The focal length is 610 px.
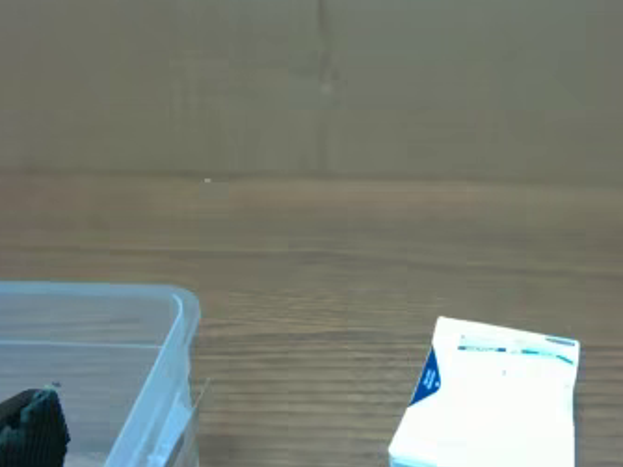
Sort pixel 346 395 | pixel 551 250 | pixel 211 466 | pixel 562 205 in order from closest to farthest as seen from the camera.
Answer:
pixel 211 466
pixel 346 395
pixel 551 250
pixel 562 205

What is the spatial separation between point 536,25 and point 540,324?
300mm

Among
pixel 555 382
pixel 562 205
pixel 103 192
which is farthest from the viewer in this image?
pixel 103 192

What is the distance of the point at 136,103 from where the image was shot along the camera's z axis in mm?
659

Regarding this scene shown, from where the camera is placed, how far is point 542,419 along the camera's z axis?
285 mm

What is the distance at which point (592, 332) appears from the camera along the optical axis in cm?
40.0

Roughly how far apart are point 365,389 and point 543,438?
4.65 inches

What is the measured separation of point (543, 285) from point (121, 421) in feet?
1.011

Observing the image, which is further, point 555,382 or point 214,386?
point 214,386

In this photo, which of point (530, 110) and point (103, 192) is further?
point (103, 192)

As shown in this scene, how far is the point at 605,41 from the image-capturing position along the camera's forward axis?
54.6cm

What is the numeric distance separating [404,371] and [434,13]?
1.162 ft

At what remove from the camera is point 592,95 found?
1.868 feet

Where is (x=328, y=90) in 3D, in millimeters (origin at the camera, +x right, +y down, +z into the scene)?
(18, -148, 616)

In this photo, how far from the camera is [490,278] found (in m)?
0.464

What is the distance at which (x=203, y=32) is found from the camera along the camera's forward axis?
2.008ft

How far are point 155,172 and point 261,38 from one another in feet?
0.654

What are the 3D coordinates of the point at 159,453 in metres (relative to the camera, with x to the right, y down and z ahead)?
(-0.058, 0.083, 0.237)

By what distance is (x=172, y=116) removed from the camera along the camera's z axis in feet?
2.161

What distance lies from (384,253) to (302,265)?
0.069m

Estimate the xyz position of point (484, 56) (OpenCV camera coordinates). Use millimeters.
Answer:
(169, -172, 572)

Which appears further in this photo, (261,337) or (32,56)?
(32,56)

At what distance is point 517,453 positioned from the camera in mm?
271
